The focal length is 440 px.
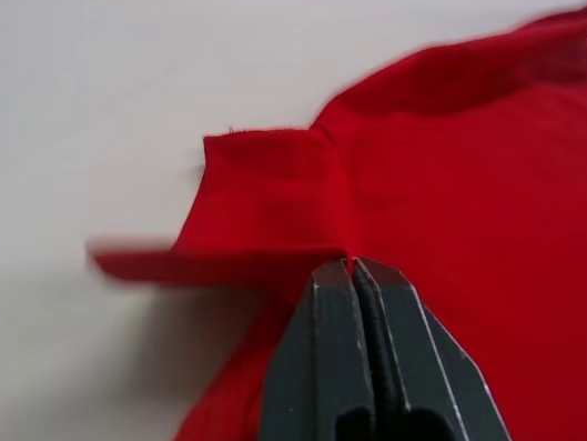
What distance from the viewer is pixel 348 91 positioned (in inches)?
8.41

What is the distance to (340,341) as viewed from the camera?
0.062 metres

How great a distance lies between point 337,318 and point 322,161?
4.29 inches

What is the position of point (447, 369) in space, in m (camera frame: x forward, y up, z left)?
(0.060, -0.021, -0.022)

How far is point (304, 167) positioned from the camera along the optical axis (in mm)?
165

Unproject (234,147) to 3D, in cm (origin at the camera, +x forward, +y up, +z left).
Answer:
(17.3, 2.9, 2.3)

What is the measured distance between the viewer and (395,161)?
188 mm

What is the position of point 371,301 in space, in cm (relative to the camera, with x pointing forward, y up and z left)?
(7.1, -1.3, -1.3)

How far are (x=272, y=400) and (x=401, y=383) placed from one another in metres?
0.017

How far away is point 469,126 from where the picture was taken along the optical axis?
0.692ft

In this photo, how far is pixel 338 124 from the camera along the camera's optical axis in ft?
0.664

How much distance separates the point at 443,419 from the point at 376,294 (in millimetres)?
23

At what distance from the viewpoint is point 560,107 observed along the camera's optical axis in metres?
0.222

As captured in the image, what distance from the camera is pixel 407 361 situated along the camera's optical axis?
60 mm

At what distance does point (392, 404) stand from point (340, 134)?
0.505 feet

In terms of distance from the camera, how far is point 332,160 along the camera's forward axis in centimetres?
17.4

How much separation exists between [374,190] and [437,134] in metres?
0.054
